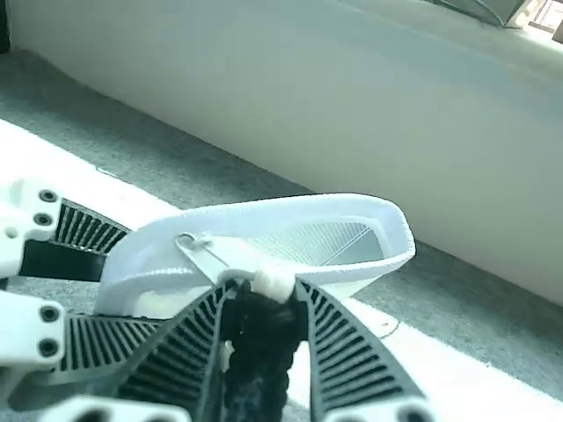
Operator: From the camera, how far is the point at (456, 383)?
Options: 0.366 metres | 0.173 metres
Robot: 0.366 metres
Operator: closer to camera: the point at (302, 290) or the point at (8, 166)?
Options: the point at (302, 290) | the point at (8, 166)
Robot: the point at (302, 290)
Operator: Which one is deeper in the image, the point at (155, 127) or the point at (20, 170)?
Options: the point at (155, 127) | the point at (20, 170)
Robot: the point at (155, 127)
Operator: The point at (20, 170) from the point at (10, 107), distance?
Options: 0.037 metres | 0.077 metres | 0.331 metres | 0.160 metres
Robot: 0.160 metres
